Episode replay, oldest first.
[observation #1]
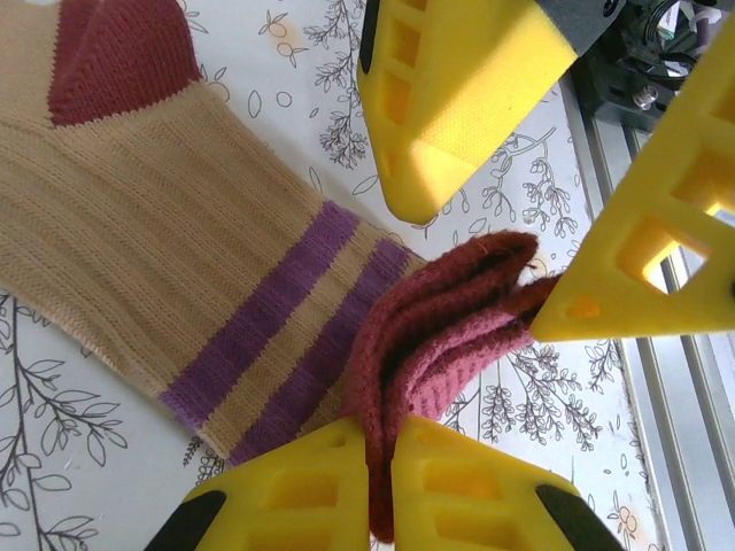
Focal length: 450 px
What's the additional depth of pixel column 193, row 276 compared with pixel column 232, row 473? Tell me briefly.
By about 4.7cm.
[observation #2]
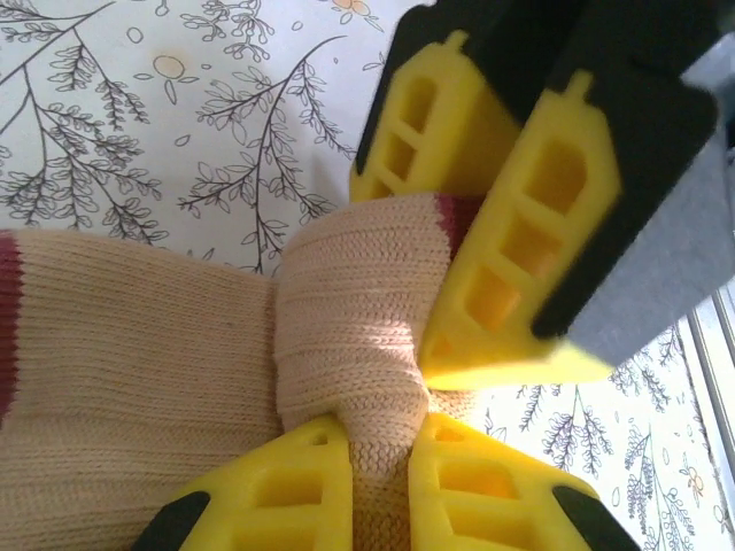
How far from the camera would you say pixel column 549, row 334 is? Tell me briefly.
Roughly 6.9cm.
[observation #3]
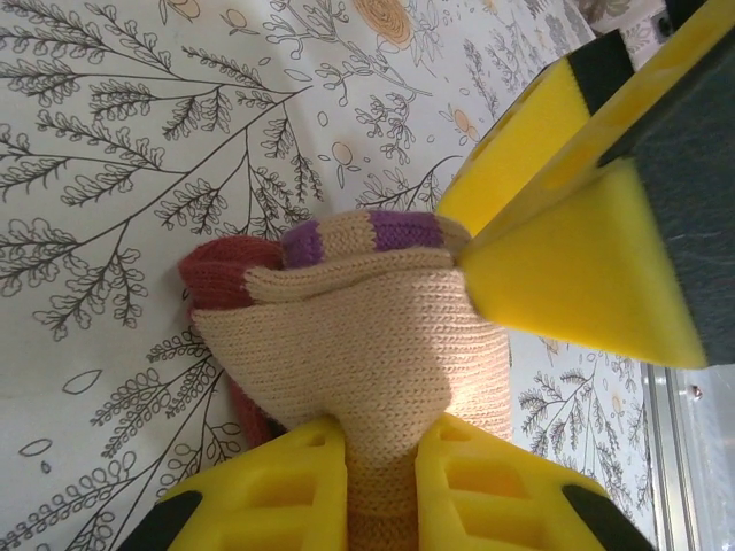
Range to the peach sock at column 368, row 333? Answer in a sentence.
The peach sock at column 368, row 333 sits about 8.0cm away.
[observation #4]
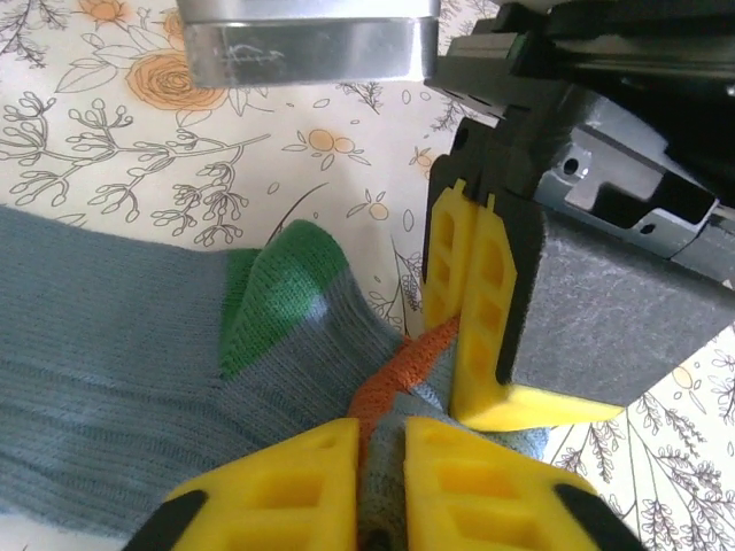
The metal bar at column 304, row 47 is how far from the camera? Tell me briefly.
6.2cm or so.
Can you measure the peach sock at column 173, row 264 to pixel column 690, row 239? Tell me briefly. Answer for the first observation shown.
Just about 11.0cm.
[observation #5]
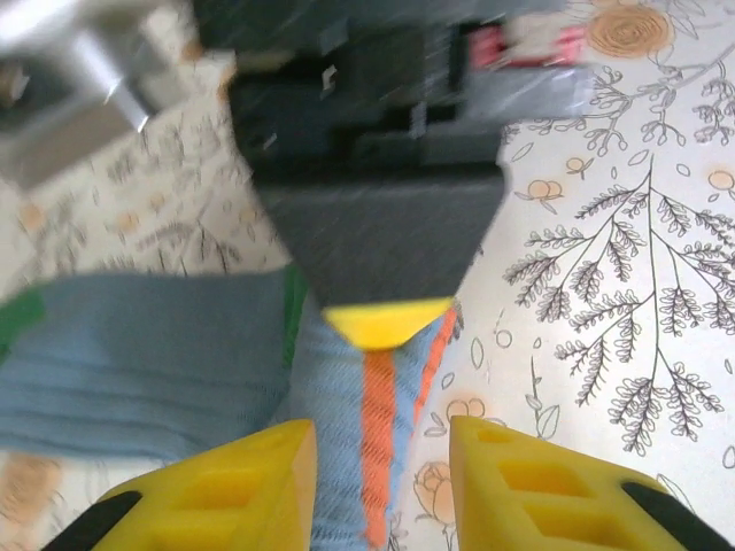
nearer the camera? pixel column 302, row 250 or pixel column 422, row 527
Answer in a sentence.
Pretty sure it's pixel column 302, row 250.
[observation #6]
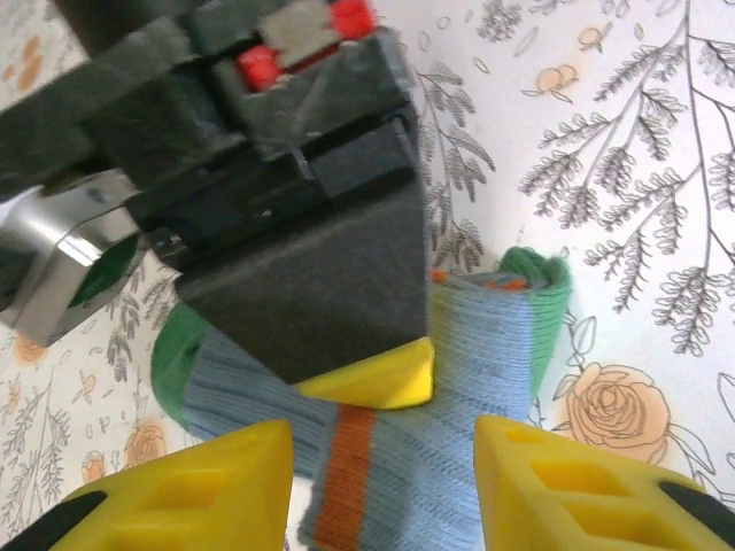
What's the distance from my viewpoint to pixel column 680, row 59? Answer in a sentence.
Its depth is about 14.6cm.
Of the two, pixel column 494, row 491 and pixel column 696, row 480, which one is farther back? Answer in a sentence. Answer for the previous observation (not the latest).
The farther one is pixel column 696, row 480.
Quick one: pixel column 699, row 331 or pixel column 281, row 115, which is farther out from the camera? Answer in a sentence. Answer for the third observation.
Pixel column 281, row 115 is further away.
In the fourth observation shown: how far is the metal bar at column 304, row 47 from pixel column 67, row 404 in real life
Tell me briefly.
Estimated: 10.7cm.
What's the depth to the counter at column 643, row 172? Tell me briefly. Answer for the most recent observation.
About 14.2cm from the camera.
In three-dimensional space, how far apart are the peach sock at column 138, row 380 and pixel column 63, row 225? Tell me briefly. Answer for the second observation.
4.3cm or so.
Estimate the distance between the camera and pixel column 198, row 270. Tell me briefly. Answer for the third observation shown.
Estimated at 9.7cm.
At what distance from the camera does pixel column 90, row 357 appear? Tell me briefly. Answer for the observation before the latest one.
17.9cm from the camera.
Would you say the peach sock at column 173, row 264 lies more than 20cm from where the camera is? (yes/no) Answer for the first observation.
No
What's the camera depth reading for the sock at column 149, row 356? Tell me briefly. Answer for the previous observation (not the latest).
Close to 17.7cm.
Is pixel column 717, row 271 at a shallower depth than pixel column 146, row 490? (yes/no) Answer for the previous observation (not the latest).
No
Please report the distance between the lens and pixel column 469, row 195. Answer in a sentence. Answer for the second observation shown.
The depth is 9.6cm.
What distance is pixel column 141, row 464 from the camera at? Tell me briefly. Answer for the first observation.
Approximately 10.7cm.
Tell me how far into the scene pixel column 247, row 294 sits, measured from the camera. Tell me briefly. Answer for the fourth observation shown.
Estimated at 12.3cm.
